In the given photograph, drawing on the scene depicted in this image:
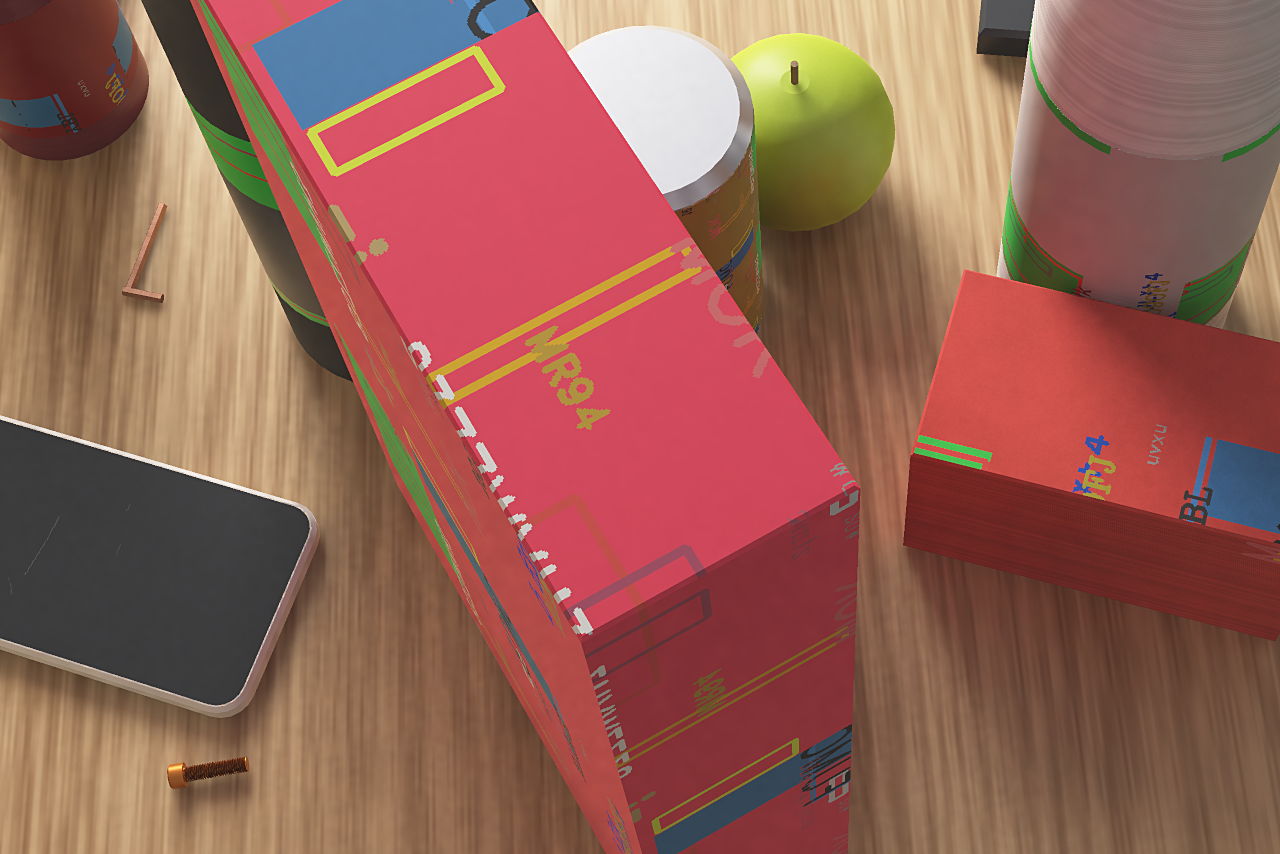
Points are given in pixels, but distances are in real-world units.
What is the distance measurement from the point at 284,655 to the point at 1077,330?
269mm

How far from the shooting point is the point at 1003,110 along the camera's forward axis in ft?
2.57

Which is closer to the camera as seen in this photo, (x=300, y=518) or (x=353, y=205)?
(x=353, y=205)

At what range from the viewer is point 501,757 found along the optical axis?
697 mm

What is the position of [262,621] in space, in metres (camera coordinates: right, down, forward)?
(-0.120, 0.062, 0.714)

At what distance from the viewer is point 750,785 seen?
52.5cm

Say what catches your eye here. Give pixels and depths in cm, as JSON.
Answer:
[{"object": "hex key", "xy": [142, 260], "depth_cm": 78.1}]

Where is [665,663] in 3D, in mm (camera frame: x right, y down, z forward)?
(5, 45, 425)

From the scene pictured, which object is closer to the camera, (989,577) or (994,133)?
(989,577)

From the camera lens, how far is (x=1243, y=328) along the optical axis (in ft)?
2.43

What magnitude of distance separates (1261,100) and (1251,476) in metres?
0.12

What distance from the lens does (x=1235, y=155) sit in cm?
60.0

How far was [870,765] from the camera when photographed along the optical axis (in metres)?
0.69

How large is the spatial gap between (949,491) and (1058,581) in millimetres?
61

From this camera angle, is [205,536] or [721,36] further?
[721,36]

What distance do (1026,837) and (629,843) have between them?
173 mm

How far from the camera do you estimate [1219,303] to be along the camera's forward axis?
2.269 ft

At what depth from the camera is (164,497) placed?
735mm
